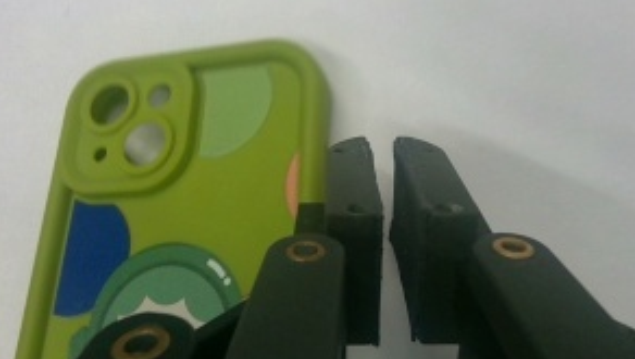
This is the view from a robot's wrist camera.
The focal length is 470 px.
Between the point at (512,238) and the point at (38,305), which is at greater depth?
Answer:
The point at (38,305).
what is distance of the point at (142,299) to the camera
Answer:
11.5 cm.
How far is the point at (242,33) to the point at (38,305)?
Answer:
9.3 cm.
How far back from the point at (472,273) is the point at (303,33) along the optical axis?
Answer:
7.1 cm.
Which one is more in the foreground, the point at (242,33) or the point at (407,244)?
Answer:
The point at (407,244).
